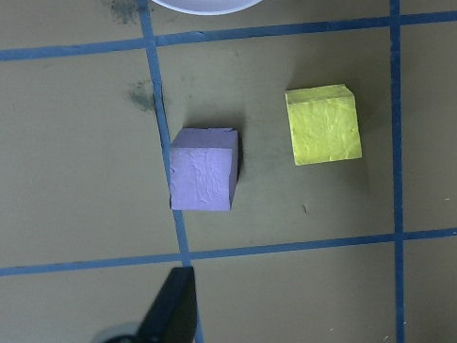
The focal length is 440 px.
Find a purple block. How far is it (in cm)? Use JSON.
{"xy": [204, 154], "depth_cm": 39.5}
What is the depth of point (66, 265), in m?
0.48
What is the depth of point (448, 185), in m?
0.48
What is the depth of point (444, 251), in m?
0.50
